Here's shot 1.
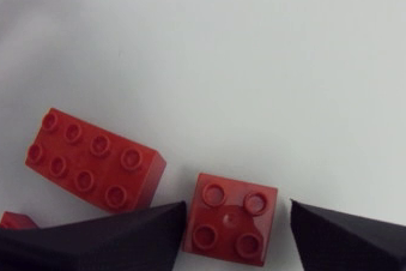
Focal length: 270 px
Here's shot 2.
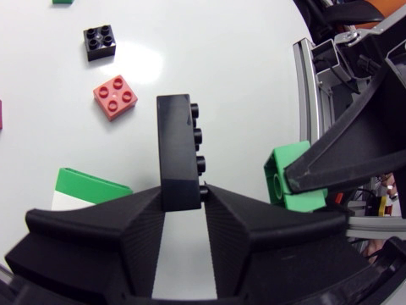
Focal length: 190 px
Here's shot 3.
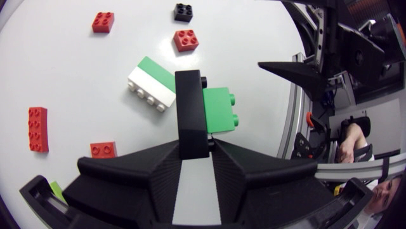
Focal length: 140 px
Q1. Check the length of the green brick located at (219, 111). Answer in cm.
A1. 3.5 cm.

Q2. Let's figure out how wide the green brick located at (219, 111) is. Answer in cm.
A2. 2.1 cm.

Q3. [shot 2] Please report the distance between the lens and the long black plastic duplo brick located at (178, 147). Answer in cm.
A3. 11.3 cm.

